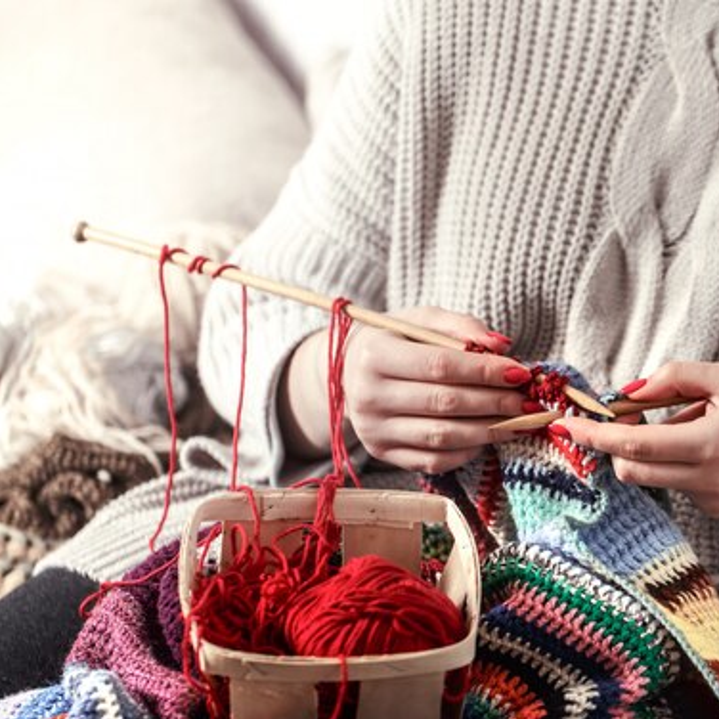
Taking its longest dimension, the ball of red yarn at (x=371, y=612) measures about 0.086 metres.
